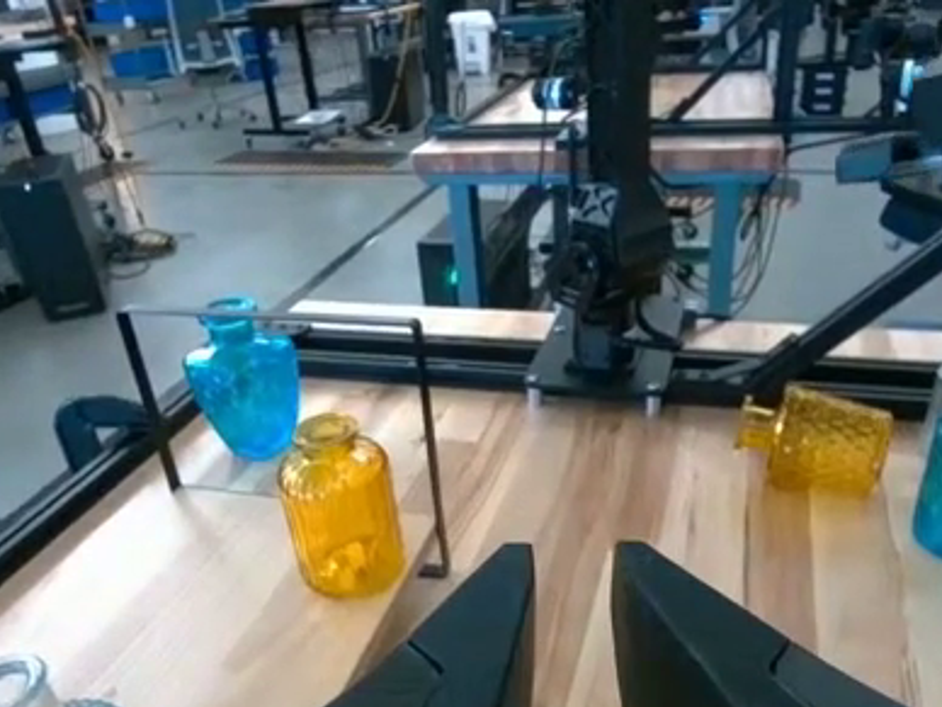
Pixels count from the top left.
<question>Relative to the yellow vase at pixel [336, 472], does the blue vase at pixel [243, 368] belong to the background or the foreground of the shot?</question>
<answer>The background.</answer>
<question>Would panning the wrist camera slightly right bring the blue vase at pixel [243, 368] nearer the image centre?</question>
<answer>No.</answer>
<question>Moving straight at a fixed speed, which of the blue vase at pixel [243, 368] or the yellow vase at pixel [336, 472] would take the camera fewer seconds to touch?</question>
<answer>The yellow vase.</answer>
